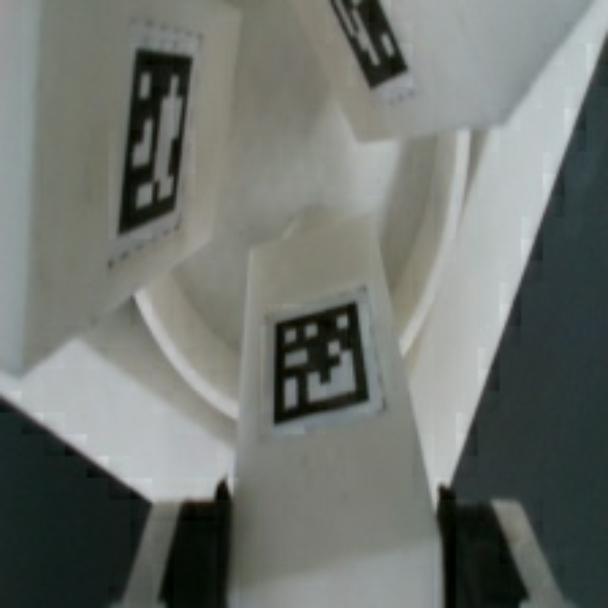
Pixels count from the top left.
Q: Is the spot at 158,438 or the spot at 9,549 the nearer one?
A: It looks like the spot at 158,438 is nearer.
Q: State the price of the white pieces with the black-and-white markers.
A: I can't tell their price from the photo.
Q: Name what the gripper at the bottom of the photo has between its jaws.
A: a white block with a square marker
Q: For my depth test, please say which of the spot at 80,259 and the spot at 508,153 is the farther object.
A: The spot at 508,153 is further away.
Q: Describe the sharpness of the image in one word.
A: Blurry
Q: Which of the spot at 31,207 or the point at 408,245 is the shorter distance from the camera?
A: The spot at 31,207 sits closer.
